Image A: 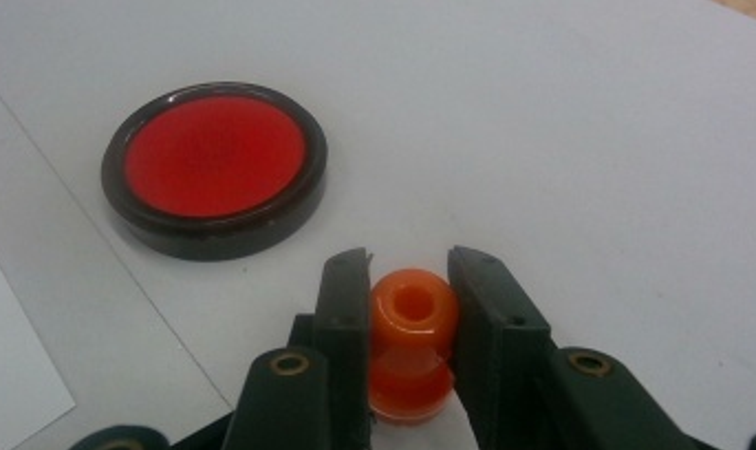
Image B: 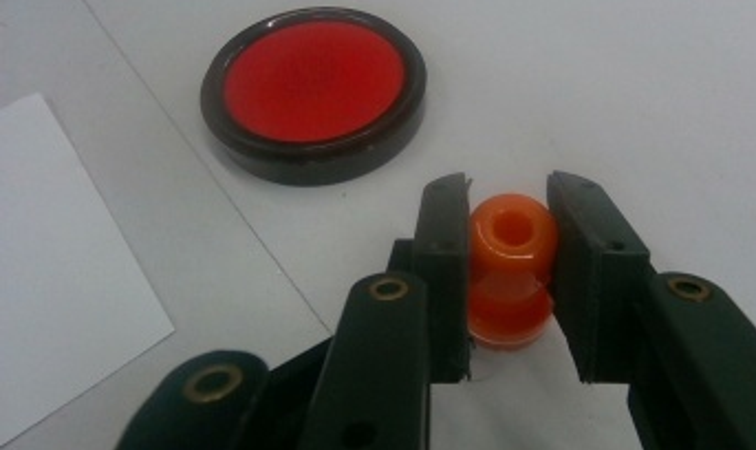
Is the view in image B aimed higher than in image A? No.
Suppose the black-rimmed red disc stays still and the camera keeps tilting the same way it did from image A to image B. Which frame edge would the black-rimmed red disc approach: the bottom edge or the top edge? The top edge.
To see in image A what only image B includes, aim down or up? Down.
